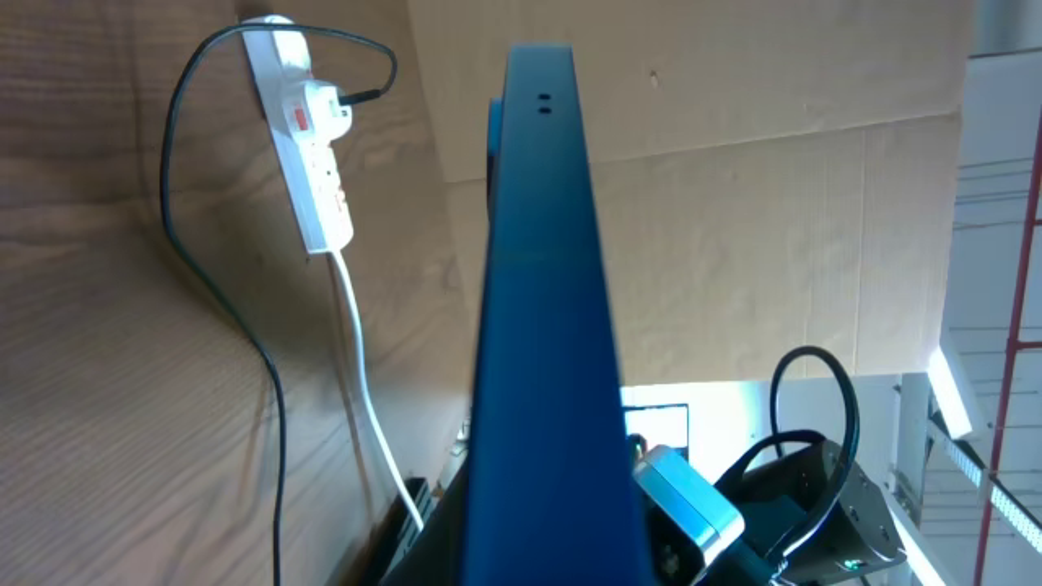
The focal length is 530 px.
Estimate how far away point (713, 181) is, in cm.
79.9
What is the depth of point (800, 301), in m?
0.834
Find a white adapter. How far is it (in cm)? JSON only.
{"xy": [310, 119], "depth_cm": 43.8}
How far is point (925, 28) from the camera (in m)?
0.689
